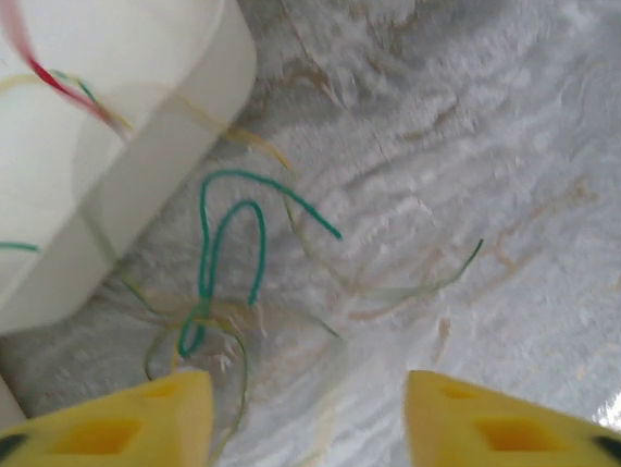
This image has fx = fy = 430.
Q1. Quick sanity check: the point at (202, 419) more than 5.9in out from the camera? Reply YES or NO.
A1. NO.

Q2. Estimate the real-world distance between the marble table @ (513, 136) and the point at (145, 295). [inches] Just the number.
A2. 9.3

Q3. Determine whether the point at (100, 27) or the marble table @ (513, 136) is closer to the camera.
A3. marble table @ (513, 136)

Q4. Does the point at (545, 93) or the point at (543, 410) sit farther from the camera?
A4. point at (545, 93)

